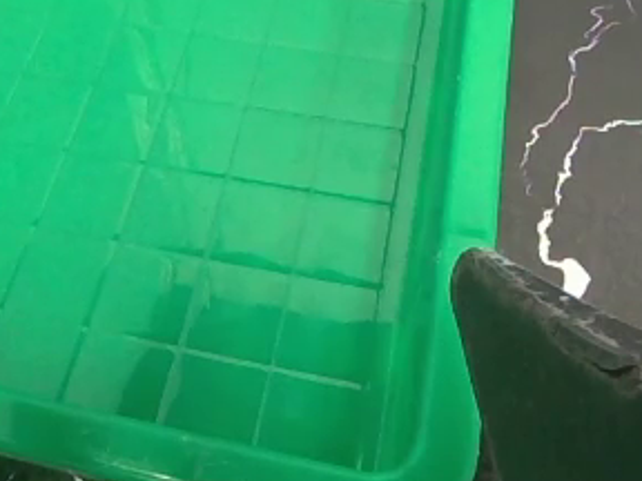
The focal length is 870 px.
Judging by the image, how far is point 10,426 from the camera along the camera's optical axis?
0.538 feet

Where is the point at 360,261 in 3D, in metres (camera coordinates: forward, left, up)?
(0.253, -0.010, -0.006)

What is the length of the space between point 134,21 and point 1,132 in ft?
0.203

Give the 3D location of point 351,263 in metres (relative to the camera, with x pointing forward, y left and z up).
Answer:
(0.252, -0.008, -0.006)

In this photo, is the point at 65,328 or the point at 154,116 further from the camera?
the point at 154,116

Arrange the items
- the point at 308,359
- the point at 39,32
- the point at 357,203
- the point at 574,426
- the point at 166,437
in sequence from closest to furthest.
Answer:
1. the point at 574,426
2. the point at 166,437
3. the point at 308,359
4. the point at 357,203
5. the point at 39,32

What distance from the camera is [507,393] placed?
12.9 centimetres

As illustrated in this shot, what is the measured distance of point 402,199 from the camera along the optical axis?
0.863 ft

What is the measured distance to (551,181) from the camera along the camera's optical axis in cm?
26.8

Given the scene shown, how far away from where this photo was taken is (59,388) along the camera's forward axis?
23.2 cm

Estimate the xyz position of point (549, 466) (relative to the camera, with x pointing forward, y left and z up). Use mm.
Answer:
(116, -28, -28)

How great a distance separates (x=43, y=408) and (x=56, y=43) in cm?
16.4

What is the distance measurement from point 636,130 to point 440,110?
6.1 centimetres

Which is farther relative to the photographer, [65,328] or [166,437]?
[65,328]

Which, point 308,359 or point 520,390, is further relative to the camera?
point 308,359

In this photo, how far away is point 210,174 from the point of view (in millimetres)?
265

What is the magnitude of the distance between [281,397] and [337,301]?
31 millimetres

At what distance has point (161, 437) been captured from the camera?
0.163 meters

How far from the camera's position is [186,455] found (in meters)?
0.161

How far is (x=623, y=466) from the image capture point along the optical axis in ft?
0.318

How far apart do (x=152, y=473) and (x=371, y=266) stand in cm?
10.8

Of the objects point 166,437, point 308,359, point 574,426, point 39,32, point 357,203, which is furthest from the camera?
point 39,32

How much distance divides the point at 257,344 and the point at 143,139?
78 millimetres
